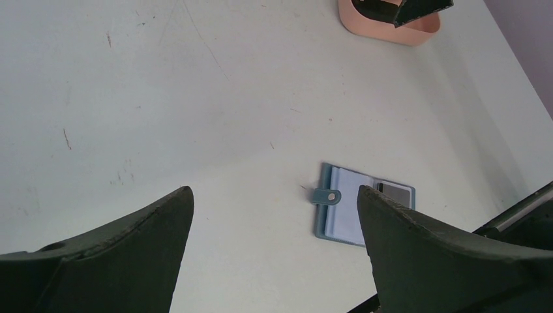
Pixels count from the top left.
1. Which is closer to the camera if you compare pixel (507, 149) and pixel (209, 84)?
pixel (209, 84)
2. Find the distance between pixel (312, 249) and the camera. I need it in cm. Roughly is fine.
36
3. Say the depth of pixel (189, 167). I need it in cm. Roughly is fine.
34
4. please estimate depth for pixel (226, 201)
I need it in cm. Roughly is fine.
35
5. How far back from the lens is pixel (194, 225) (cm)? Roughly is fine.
33
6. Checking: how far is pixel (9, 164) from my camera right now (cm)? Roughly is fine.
29
